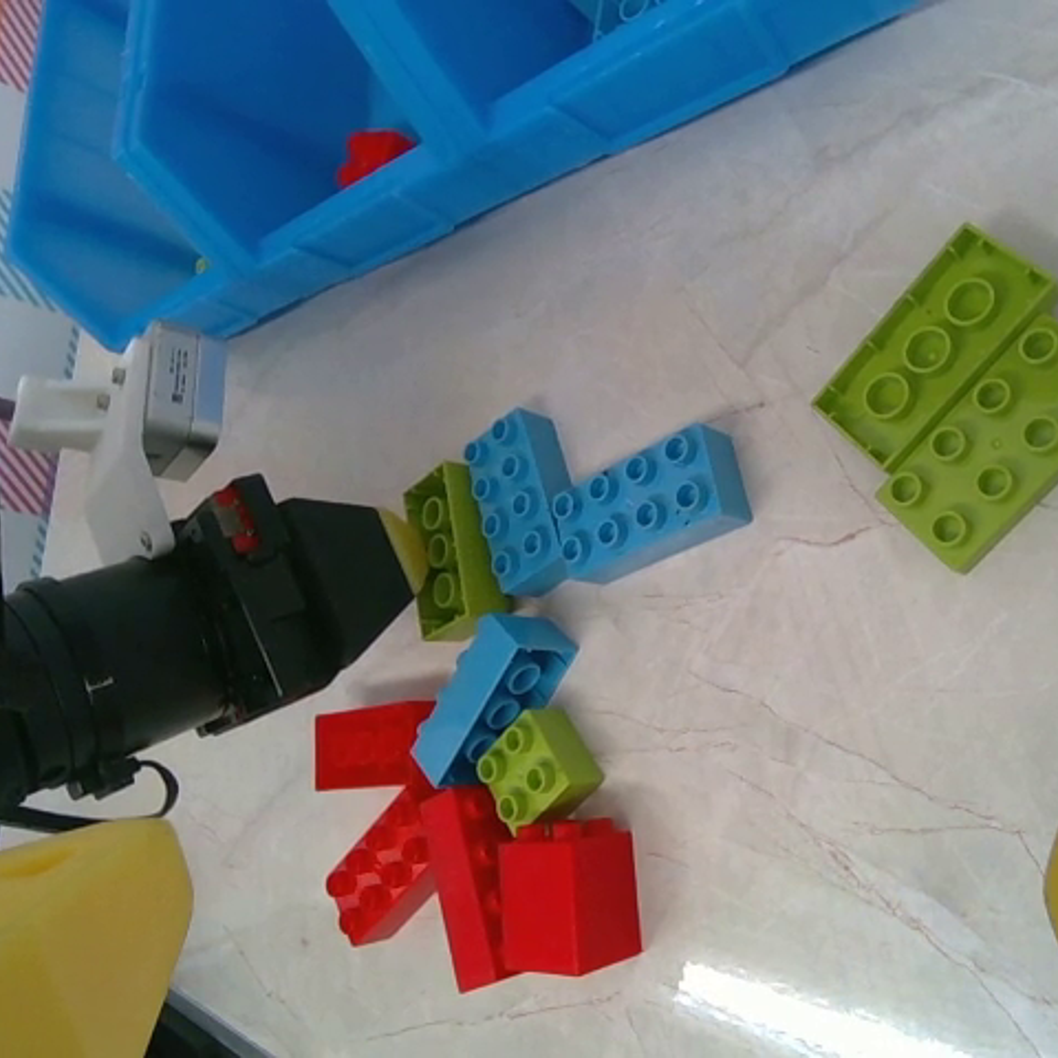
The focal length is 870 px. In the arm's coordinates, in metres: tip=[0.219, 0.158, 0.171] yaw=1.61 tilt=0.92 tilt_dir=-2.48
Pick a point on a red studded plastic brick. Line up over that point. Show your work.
Red studded plastic brick: at (569, 871)
Spot straight below the gripper: (1007, 788)
Offset right in the picture ≈ -0.121 m
Offset up in the picture ≈ -0.025 m
Picture right, in the arm's axes = (cos(yaw), sin(yaw)) = (cos(1.61), sin(1.61)) = (-0.039, 0.999)
Picture up, in the arm's axes = (-sin(yaw), cos(yaw)) = (-0.999, -0.039)
Move = offset right · picture right + offset up · picture up = -0.121 · (-0.039, 0.999) + (-0.025) · (-0.999, -0.039) = (0.030, -0.120) m
Target = tip + move = (0.219, 0.158) + (0.030, -0.120) = (0.249, 0.038) m
Length of the move = √(0.030² + (-0.120)²) = 0.124 m
Lined up already (within 0.02 m)? 0.124 ≥ 0.02, so no
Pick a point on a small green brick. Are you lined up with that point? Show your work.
Small green brick: at (538, 770)
Spot straight below the gripper: (1007, 788)
Offset right in the picture ≈ -0.140 m
Offset up in the picture ≈ 0.004 m
Picture right, in the arm's axes = (cos(yaw), sin(yaw)) = (cos(1.61), sin(1.61)) = (-0.039, 0.999)
Picture up, in the arm's axes = (-sin(yaw), cos(yaw)) = (-0.999, -0.039)
Move = offset right · picture right + offset up · picture up = -0.140 · (-0.039, 0.999) + 0.004 · (-0.999, -0.039) = (0.001, -0.140) m
Target = tip + move = (0.219, 0.158) + (0.001, -0.140) = (0.220, 0.018) m
Length of the move = √(0.001² + (-0.140)²) = 0.140 m
Lined up (within 0.02 m)? 0.140 ≥ 0.02, so no
